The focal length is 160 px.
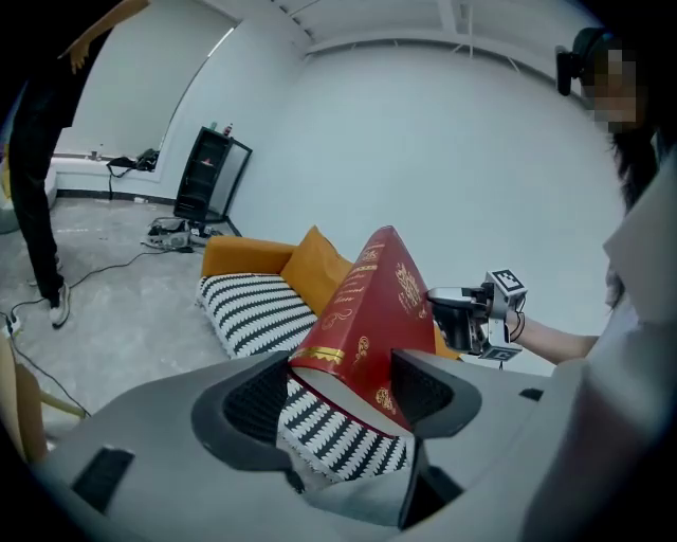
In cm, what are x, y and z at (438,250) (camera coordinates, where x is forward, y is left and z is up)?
(71.4, -49.3, 11.8)

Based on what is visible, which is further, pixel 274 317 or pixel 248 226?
pixel 248 226

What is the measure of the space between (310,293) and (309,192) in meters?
0.81

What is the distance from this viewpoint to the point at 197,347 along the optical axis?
0.62 meters

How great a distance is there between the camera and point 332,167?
103.5 cm

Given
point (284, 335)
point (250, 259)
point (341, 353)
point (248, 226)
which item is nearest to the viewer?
point (341, 353)

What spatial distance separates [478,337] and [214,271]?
0.95 m

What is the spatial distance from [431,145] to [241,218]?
1960 mm

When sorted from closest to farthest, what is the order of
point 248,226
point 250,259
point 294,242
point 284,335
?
point 284,335
point 250,259
point 294,242
point 248,226

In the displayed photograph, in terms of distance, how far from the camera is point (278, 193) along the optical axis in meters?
1.33

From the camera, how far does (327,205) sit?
3.504 feet

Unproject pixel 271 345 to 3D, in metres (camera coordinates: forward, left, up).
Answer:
(0.519, 0.237, -0.253)

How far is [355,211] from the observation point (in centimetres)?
96.2

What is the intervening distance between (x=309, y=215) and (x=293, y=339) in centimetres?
89.2

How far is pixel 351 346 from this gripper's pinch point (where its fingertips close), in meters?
0.04

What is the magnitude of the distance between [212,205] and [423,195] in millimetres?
2317

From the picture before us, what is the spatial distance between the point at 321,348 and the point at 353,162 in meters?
1.18

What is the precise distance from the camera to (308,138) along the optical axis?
1.15 metres

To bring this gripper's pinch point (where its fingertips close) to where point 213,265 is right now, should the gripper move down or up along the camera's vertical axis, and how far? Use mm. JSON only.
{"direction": "up", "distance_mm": 96}

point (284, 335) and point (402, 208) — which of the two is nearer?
point (284, 335)

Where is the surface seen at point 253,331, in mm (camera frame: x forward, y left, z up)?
(526, 308, -209)

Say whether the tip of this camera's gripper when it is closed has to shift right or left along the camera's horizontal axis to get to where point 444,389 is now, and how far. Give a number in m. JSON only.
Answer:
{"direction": "right", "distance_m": 0.033}

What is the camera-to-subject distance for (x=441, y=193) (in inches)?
27.10

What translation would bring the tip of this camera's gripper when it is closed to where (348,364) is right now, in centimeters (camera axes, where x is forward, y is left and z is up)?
(-3.8, 0.3, 1.0)

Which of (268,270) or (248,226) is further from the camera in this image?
(248,226)

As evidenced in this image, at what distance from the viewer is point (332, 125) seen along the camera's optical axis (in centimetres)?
101.7

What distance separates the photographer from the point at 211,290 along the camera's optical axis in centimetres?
58.6
